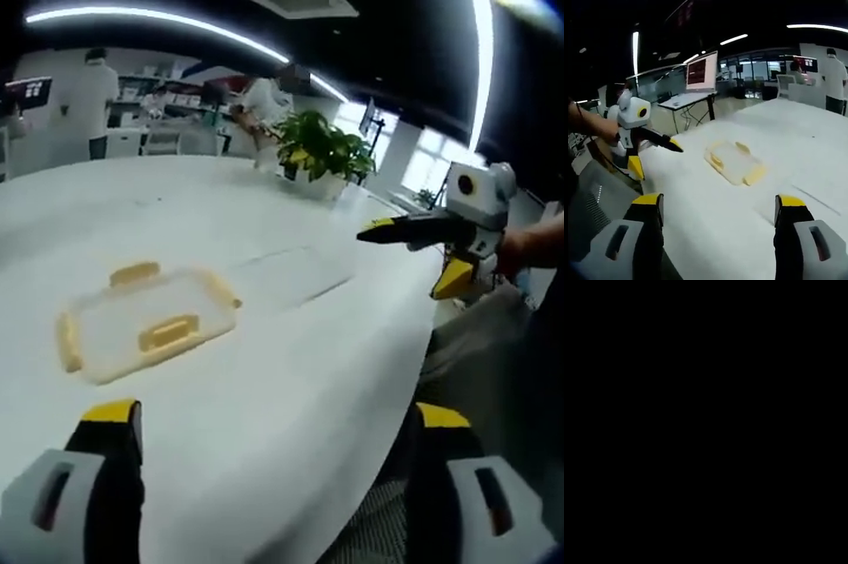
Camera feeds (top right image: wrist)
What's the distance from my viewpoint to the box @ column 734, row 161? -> 34.7cm
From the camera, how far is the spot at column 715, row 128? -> 58.3cm
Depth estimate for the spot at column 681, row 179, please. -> 32.5cm
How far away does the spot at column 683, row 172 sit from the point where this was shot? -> 34.5cm
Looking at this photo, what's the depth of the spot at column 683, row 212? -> 22.9cm
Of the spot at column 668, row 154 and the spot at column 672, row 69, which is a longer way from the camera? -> the spot at column 672, row 69
